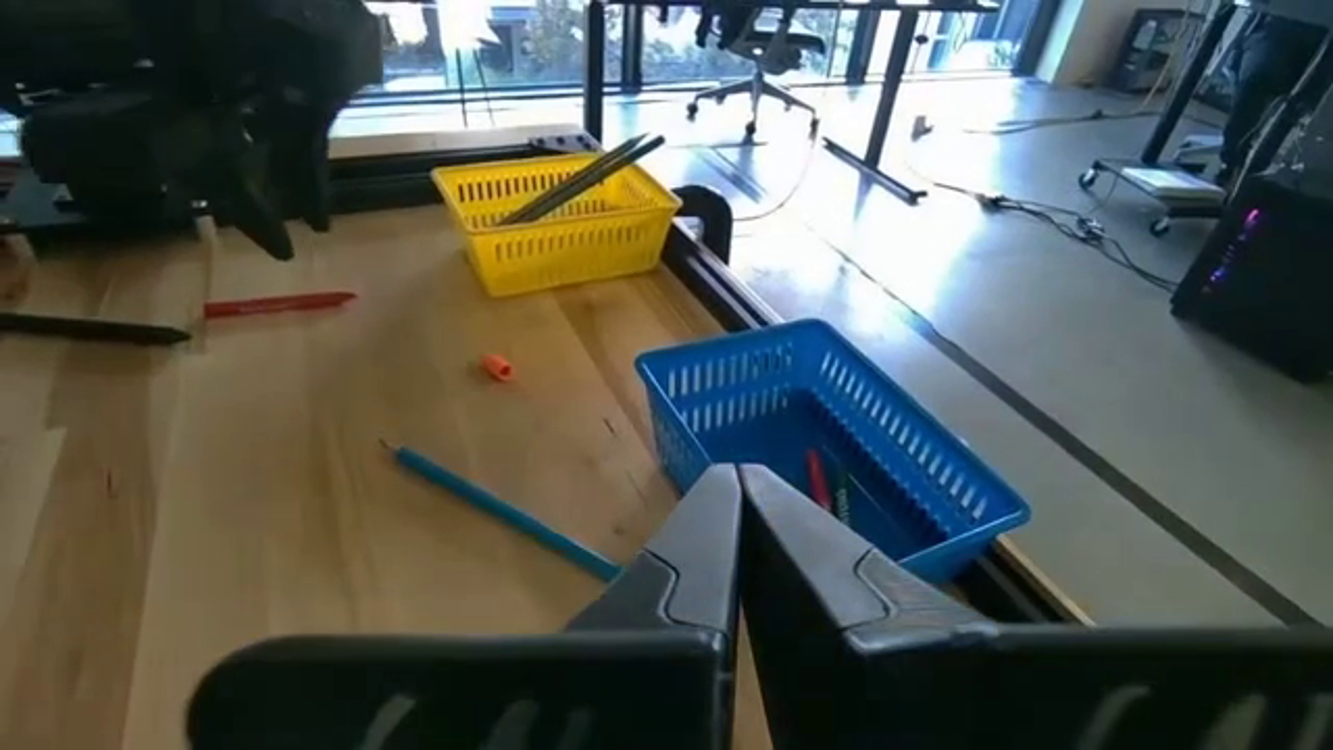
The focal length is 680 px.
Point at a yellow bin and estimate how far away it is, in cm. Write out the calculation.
Location: (598, 238)
Opposite edges: (465, 232), (676, 210)
Span in the image = √((676 − 465)² + (232 − 210)²) = 212 px
Real span ≈ 14.5 cm
Distance from the camera = focal length × real span / span in the image = 680 × 14.5 / 212 = 46.5 cm
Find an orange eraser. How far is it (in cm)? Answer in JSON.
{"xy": [496, 367], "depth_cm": 38.9}
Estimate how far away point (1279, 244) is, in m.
2.01
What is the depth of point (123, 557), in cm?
27.7
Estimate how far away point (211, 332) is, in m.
0.40
